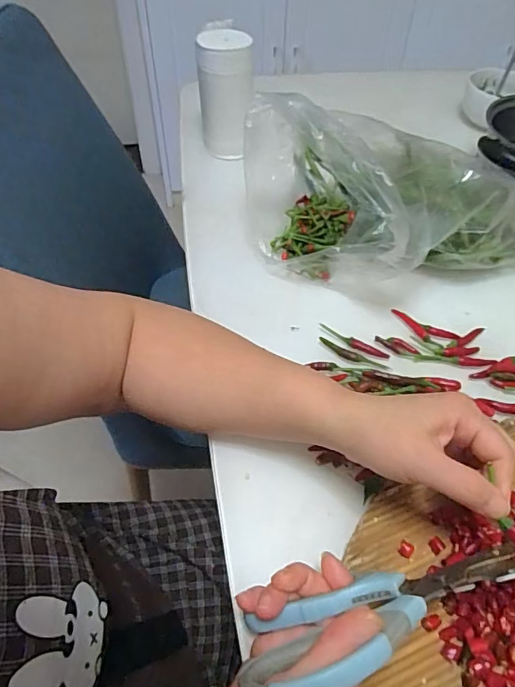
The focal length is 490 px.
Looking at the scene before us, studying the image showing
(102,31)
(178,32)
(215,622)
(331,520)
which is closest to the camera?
(331,520)

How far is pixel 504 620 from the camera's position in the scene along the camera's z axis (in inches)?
11.35

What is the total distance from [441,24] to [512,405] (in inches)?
62.36

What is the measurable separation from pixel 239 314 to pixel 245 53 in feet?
1.082

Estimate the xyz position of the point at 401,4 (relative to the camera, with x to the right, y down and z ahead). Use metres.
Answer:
(0.422, -0.964, 1.474)

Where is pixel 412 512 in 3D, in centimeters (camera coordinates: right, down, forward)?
(11.7, 12.9, 35.1)

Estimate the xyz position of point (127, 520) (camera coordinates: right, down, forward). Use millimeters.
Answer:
(-144, 203, 545)

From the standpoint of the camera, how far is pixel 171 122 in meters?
1.704

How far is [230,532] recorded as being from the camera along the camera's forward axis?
1.165 ft

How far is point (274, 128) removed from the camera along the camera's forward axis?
521 millimetres

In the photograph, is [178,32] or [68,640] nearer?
[68,640]

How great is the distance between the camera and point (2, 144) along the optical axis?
0.549m

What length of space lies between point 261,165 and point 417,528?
40.8cm

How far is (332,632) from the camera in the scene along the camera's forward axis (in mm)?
221

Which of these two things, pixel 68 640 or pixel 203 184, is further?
pixel 203 184

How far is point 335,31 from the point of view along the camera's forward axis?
1.510 metres

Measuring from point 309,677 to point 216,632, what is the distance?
35.1cm

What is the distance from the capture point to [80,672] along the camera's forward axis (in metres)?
0.284

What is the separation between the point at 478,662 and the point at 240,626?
15.1cm

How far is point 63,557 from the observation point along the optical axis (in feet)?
1.006

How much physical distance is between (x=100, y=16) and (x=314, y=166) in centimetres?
146.9

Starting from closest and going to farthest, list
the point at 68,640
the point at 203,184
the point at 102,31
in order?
the point at 68,640 < the point at 203,184 < the point at 102,31

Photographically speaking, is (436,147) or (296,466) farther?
(436,147)
